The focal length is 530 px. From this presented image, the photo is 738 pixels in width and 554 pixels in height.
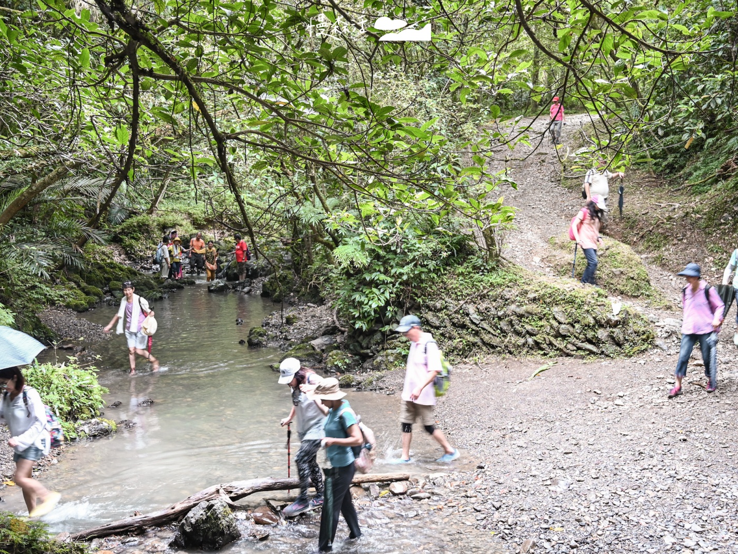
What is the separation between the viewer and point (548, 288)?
10.7m

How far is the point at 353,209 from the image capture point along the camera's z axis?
12016mm

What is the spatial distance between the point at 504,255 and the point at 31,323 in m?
11.4

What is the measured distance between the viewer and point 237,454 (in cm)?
760

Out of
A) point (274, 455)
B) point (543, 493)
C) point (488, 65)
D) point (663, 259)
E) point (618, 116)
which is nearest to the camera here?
point (618, 116)

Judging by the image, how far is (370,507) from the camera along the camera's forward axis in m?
5.96

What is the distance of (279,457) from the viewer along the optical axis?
744 cm

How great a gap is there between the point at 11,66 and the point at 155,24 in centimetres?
282

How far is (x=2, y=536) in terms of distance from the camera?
12.1 feet

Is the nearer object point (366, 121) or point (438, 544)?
point (366, 121)

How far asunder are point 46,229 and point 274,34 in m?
12.2

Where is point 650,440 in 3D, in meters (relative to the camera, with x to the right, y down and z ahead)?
(3.38, 1.96, 6.40)

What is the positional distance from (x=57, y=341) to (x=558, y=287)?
11766 millimetres

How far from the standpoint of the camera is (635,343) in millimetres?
9656

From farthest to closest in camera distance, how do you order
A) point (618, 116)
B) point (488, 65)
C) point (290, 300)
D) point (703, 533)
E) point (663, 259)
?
point (290, 300), point (663, 259), point (703, 533), point (488, 65), point (618, 116)

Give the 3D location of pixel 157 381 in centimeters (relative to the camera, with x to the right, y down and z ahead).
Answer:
(-439, 216, 1110)

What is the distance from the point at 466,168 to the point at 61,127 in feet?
20.1

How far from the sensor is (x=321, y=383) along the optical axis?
5.32 m

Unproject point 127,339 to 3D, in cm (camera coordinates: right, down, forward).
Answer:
(-522, 135, 1156)

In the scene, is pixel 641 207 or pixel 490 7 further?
pixel 641 207

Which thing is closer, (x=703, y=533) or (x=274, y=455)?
(x=703, y=533)

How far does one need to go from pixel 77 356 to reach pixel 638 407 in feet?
38.5

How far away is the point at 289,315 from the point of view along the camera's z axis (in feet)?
50.6
